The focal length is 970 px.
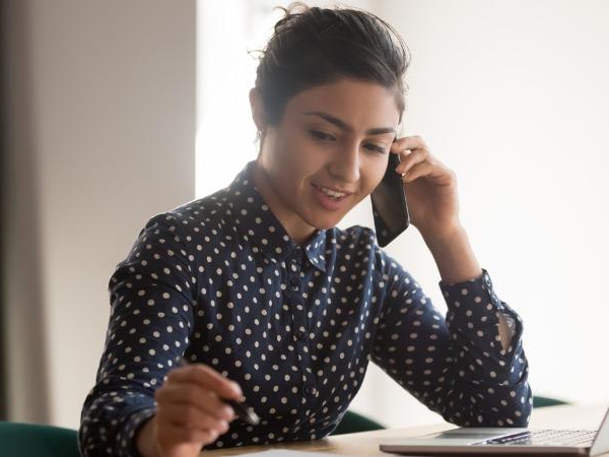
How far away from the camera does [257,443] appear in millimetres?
1428

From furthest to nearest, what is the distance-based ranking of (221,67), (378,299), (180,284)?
(221,67) > (378,299) > (180,284)

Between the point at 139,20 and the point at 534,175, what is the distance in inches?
52.7

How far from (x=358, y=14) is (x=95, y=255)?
161cm

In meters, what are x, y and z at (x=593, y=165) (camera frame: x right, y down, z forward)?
(0.89, -0.20, 2.98)

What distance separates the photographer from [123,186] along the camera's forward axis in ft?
9.37

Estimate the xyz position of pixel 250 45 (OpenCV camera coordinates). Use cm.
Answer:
(-17, -57, 302)

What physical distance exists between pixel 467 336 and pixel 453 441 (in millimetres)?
461

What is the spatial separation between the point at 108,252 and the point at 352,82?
1638mm

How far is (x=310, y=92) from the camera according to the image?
1.42 m

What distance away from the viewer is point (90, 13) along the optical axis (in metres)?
2.89

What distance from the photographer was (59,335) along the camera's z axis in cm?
294

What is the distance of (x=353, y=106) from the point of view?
4.59ft

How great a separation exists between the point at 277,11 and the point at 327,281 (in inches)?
67.7

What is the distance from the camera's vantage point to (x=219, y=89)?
9.40 feet

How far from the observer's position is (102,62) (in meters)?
2.88

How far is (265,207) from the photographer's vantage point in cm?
148

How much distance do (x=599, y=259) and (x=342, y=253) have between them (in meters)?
1.59

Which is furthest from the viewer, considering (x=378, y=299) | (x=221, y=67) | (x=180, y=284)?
(x=221, y=67)

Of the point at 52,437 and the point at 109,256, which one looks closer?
the point at 52,437

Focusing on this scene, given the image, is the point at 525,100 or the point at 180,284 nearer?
the point at 180,284

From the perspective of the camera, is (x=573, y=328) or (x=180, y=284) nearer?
(x=180, y=284)

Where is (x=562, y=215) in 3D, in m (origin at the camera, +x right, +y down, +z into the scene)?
(0.82, -0.04, 3.06)
